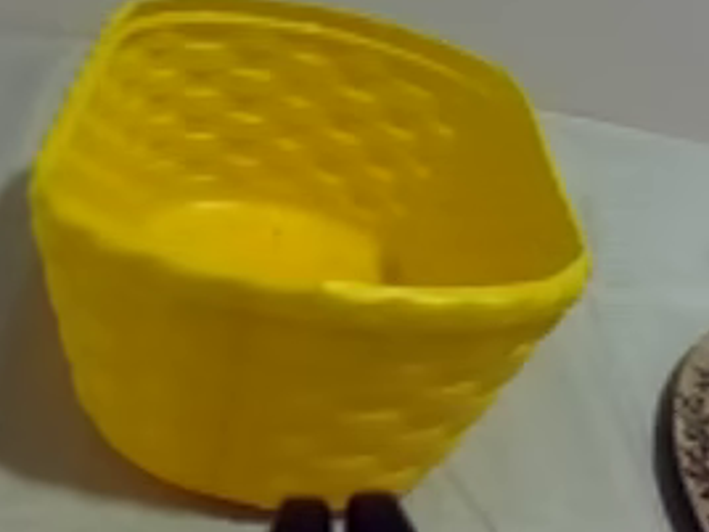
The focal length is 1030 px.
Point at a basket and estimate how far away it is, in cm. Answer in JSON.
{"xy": [279, 334], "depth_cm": 30.2}
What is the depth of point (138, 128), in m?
0.48
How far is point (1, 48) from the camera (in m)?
0.64
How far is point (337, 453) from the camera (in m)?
0.35
